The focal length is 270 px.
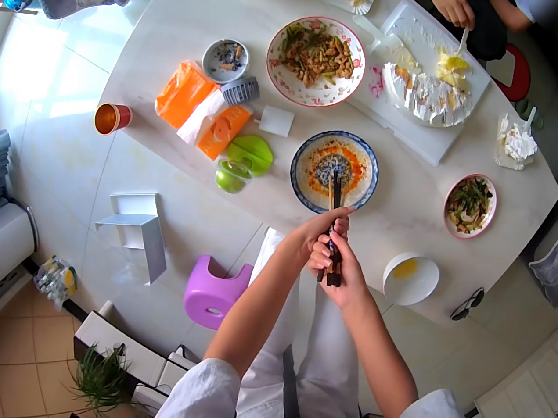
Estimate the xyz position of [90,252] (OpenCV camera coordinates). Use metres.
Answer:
(-1.076, 0.227, 1.236)

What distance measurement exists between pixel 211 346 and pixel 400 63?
1.964 feet

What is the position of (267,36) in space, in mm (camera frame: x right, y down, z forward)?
(-33, -355, 476)

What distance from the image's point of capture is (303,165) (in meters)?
0.56

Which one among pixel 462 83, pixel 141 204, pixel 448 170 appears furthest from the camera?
pixel 141 204

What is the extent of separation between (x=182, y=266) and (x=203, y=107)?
0.95 metres

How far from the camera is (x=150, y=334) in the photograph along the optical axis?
1.36 meters

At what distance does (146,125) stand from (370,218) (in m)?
0.57

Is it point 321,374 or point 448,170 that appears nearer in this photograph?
point 321,374

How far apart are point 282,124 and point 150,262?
0.84m

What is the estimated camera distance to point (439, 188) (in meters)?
0.57

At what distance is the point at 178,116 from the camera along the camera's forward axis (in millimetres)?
507

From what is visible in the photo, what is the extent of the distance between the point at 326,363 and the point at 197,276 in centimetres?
72.8

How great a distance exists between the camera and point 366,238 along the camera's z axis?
2.061 ft

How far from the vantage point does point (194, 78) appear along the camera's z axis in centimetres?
47.7

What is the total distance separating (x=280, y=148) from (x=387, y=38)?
334mm

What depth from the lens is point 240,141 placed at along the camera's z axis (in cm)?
56.3

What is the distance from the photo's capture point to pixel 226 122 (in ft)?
1.64

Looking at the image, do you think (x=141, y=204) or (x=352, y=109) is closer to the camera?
(x=352, y=109)

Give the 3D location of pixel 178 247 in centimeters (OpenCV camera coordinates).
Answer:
(-48.5, 18.1, 122.8)

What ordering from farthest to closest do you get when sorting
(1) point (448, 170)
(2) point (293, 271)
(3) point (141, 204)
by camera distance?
1. (3) point (141, 204)
2. (1) point (448, 170)
3. (2) point (293, 271)

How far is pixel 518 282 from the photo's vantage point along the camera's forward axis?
106.3cm
